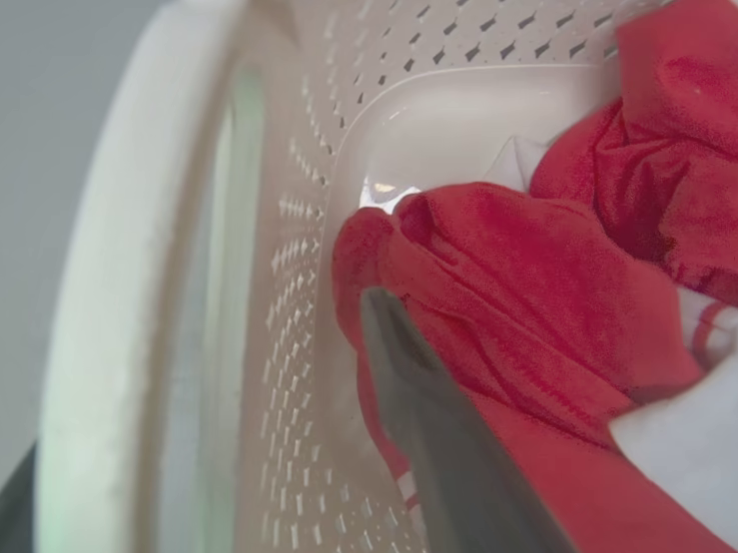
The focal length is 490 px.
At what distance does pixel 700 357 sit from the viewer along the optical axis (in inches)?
6.14

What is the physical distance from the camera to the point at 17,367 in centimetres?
22.4

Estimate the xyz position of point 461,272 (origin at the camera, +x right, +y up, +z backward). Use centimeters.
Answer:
(3.2, 0.2, -18.2)

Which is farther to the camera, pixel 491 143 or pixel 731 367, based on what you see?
pixel 491 143

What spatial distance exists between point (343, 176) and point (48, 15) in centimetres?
16.3

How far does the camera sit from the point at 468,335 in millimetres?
180

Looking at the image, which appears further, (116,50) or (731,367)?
(116,50)

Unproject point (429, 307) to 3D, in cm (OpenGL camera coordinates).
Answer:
(2.1, -1.1, -18.4)

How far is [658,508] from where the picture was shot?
6.45 inches

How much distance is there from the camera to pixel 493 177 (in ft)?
0.684

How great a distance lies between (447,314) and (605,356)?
0.162ft

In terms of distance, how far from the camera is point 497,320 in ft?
0.578

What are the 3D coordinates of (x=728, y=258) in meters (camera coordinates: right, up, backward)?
(0.101, 0.005, -0.155)

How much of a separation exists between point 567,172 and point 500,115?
3.6 cm

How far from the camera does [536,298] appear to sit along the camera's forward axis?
0.174m

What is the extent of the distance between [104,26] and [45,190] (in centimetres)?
8.3

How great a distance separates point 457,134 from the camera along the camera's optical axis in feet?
0.690

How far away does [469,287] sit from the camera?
7.11 inches

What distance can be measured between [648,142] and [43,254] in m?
0.261

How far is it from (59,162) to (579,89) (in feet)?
0.762
